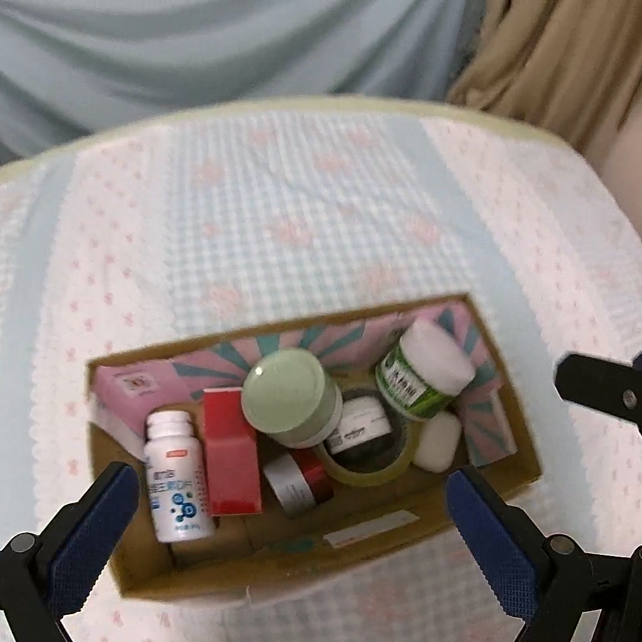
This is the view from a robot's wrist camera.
### In the camera image, which way should you move to go from the green-lidded jar @ (x=292, y=399) toward the white-lidded jar @ (x=427, y=370), left or right?
Right

### If the green-lidded jar @ (x=292, y=399) is nudged a bit to the left in the camera view, does the horizontal gap between it and the white bottle @ (x=173, y=453) shrink?
Yes

### Looking at this photo directly, which side of the picture is the white bottle @ (x=173, y=453) on, left or right?
Left

### Looking at this photo's reflection in a mirror, which side of the picture is the white-lidded jar @ (x=427, y=370) on, right or left?
Left

